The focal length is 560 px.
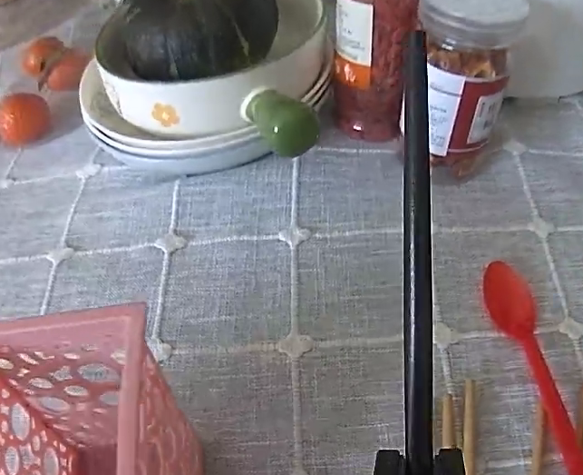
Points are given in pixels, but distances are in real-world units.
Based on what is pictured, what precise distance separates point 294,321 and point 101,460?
11.9cm

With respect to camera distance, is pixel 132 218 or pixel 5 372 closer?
pixel 5 372

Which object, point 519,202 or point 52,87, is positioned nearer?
point 519,202

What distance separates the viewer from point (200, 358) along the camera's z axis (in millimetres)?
270

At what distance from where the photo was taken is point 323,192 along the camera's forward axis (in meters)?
0.34

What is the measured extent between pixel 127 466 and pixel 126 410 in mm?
17

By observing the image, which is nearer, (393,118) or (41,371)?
(41,371)

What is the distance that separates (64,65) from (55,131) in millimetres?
63

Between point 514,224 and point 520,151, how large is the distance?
0.235ft

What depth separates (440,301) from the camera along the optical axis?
283mm

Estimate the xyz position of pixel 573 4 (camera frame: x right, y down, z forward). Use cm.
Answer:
(17.8, -16.6, 32.0)

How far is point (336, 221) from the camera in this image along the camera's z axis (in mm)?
325

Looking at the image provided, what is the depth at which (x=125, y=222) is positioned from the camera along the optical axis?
0.33m

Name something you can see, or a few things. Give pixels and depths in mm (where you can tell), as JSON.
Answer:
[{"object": "red spoon", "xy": [551, 412], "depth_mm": 221}, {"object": "green squash", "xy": [202, 49], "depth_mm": 311}, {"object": "pink perforated utensil basket", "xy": [62, 444], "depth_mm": 229}, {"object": "black chopstick", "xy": [417, 258]}]

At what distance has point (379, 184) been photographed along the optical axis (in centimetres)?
34.3

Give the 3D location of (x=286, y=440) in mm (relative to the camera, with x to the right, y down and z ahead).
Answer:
(-4, 90, 239)

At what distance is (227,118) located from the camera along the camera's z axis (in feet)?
1.05

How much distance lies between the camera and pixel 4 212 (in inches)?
13.81
